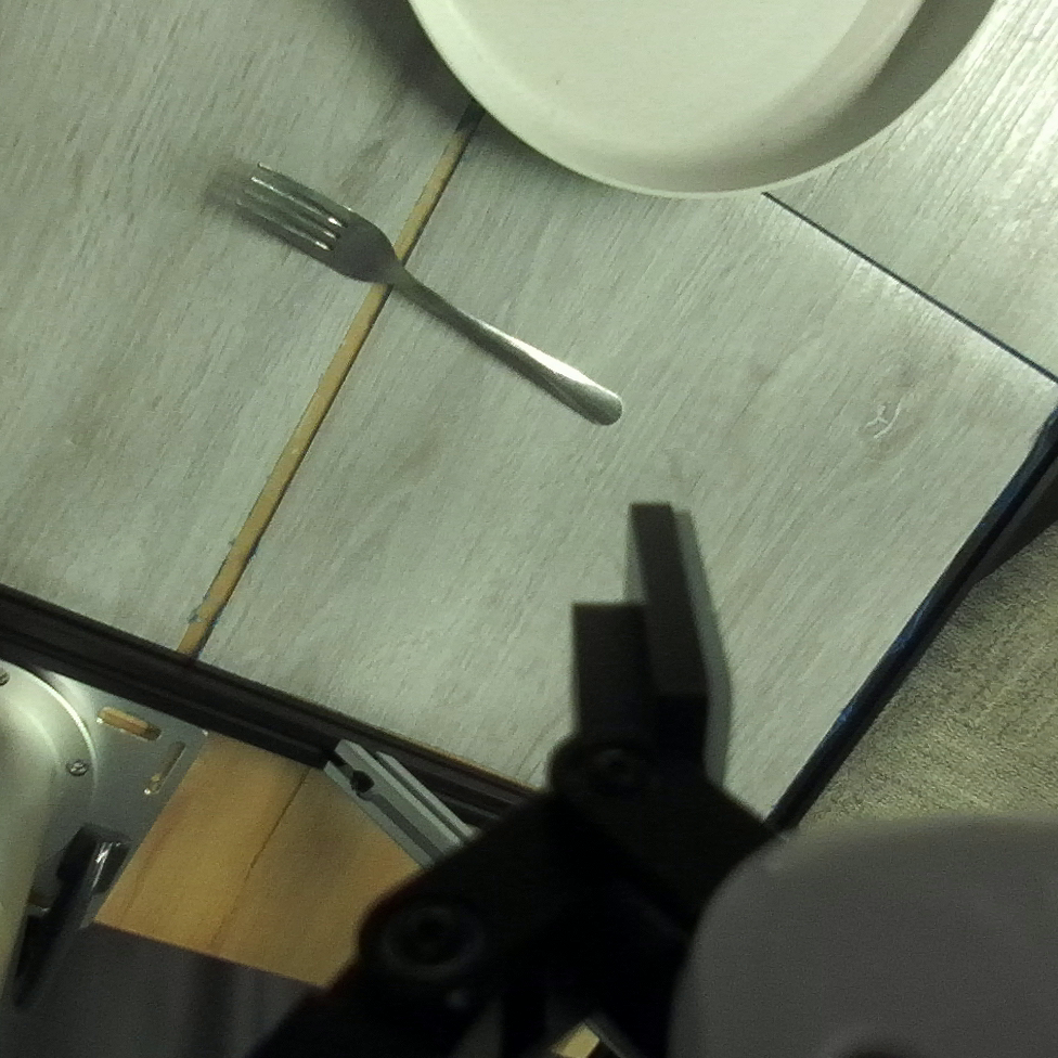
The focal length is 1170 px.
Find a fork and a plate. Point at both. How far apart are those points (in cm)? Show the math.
Fork: at (320, 228), depth ≈ 45.6 cm
Plate: at (696, 86), depth ≈ 45.9 cm
Difference in the image plane ≈ 15.8 cm
Depth difference = 45.9 - 45.6 = 0.3 cm
Distance = √(difference in the image plane² + depth difference²) = √(15.8² + 0.3²) = 15.8 cm
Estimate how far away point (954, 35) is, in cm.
45.5
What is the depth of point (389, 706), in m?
0.552
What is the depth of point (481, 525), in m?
0.523
